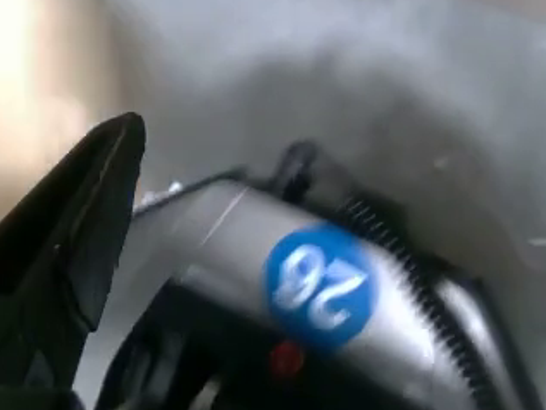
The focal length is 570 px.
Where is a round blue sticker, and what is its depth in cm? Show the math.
Position in the image: (322, 283)
Opposite edges: (321, 226), (321, 348)
Size in pixels = 348 − 226 = 122 px
Actual size ≈ 10.2 cm
Depth = focal length × actual size / size in pixels = 570 × 10.2 / 122 = 47.7 cm
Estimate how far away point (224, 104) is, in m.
0.76
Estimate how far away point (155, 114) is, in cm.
80.0
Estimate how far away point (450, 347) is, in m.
0.43
